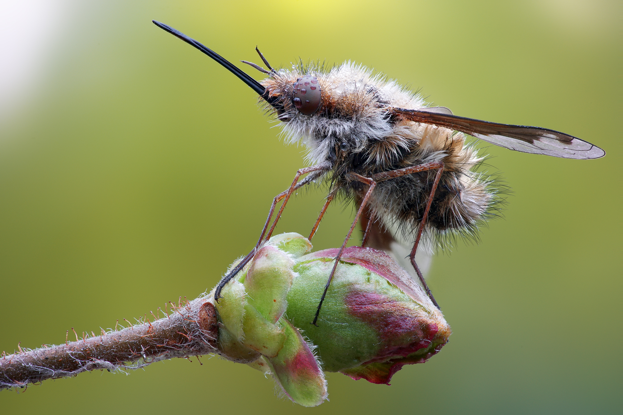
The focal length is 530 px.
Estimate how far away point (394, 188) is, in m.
0.023
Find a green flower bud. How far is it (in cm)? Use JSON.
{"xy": [347, 319], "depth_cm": 1.9}
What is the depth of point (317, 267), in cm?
2.0
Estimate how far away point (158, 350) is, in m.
0.020
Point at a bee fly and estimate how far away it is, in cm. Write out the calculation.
Position in the image: (387, 154)
Opposite edges: (156, 23), (601, 154)
Span in pixels = √((601 − 156)² + (154 − 23)²) = 464 px
True span ≈ 2.0 cm
Depth = focal length × true span ÷ span in pixels = 530 × 2.0 ÷ 464 = 2.3 cm
